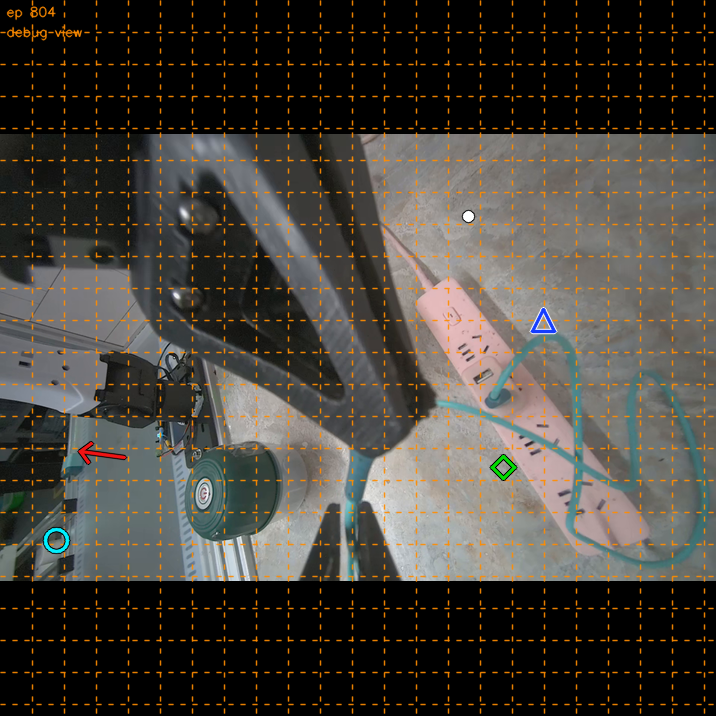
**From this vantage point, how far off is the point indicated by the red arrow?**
roughly 64 centimetres

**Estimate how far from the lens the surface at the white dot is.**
roughly 29 centimetres

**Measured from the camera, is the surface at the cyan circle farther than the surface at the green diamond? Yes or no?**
yes

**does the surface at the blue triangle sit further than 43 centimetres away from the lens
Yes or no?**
no

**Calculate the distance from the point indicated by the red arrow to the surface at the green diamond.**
roughly 93 centimetres

